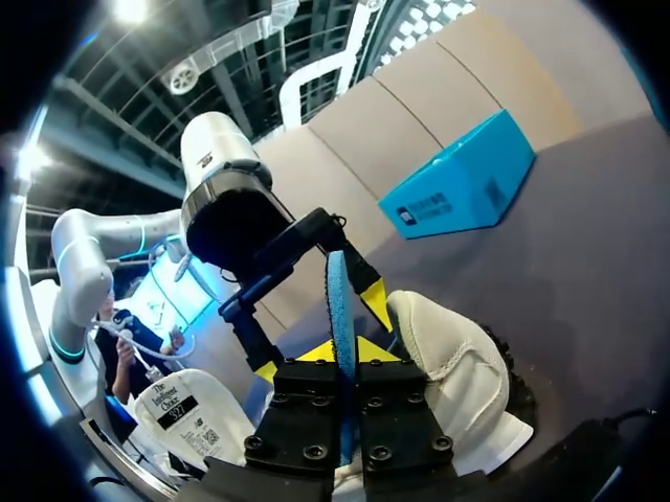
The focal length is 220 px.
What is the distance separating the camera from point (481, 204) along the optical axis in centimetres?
30.9

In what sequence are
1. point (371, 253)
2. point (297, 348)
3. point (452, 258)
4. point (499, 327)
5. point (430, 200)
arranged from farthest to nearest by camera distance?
point (371, 253) → point (297, 348) → point (430, 200) → point (452, 258) → point (499, 327)

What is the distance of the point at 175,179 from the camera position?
4130 mm

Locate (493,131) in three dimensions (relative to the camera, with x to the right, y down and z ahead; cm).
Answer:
(28.4, -25.0, 31.4)

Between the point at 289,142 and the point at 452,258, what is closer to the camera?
the point at 452,258

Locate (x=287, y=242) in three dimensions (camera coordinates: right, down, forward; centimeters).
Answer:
(-4.9, -1.2, 16.8)

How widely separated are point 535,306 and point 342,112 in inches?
82.22

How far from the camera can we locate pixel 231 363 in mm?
1628

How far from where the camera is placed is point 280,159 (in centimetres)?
157.5

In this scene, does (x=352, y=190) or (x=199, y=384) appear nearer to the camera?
(x=199, y=384)

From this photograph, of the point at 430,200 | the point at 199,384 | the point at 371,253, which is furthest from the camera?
the point at 371,253

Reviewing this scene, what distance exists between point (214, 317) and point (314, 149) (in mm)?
1708

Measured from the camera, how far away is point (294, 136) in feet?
5.52

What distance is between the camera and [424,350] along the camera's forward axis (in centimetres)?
8.0

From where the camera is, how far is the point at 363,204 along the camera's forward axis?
1.87 m

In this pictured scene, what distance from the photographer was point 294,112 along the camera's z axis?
4491 millimetres

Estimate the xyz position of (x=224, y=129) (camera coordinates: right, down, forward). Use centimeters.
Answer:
(-16.5, -16.9, 22.0)

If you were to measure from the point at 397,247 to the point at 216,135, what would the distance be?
0.56 meters

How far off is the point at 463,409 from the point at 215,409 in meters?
0.15

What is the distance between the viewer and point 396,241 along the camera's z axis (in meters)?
0.72

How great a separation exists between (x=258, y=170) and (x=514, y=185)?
0.43 meters

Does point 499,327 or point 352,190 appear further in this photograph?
point 352,190

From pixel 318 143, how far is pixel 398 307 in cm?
201.8
